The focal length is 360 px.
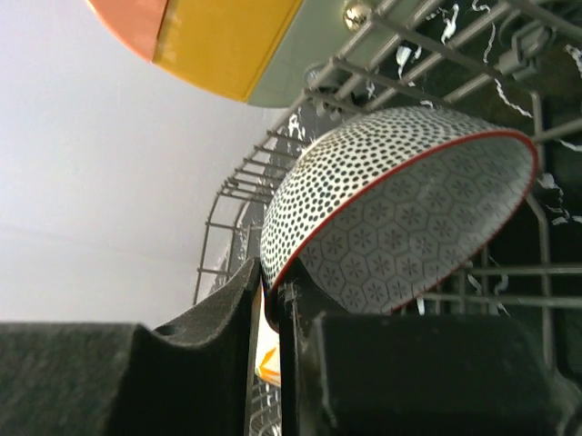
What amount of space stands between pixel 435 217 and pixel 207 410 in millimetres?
145

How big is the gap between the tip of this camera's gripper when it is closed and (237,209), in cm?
53.7

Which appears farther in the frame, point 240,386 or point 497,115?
point 497,115

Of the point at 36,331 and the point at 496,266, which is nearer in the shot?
the point at 36,331

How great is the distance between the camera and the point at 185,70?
0.903 feet

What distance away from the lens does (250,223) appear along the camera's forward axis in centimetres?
61.4

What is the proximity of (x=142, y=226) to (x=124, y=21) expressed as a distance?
52.3 centimetres

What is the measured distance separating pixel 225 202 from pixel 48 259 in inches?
17.40

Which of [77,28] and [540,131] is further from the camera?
[77,28]

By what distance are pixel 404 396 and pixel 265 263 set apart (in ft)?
0.326

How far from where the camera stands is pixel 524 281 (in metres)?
0.155

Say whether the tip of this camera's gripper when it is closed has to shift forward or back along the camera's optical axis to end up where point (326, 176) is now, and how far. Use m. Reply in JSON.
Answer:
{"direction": "back", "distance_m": 0.034}

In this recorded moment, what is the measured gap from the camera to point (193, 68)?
27.4 centimetres

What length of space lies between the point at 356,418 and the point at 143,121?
0.569 m

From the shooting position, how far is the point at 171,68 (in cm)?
27.3

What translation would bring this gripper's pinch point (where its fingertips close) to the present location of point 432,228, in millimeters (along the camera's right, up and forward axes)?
(78, 13, 27)

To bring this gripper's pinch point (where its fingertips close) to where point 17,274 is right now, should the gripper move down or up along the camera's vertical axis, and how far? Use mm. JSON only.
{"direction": "down", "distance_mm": 106}

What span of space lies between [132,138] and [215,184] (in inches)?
5.98

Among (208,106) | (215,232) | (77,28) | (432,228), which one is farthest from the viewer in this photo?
(215,232)

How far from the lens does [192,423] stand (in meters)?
0.059

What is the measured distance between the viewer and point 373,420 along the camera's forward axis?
32 millimetres

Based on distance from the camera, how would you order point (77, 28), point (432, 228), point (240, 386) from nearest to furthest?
point (240, 386)
point (432, 228)
point (77, 28)

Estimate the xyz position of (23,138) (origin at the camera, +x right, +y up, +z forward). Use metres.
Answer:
(-0.409, 0.126, 0.539)

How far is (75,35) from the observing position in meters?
0.432

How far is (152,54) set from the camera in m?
0.263

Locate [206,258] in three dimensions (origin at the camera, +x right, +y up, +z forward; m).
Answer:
(-0.189, -0.083, 0.799)

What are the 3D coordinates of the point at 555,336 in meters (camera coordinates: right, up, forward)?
(0.104, -0.045, 0.139)
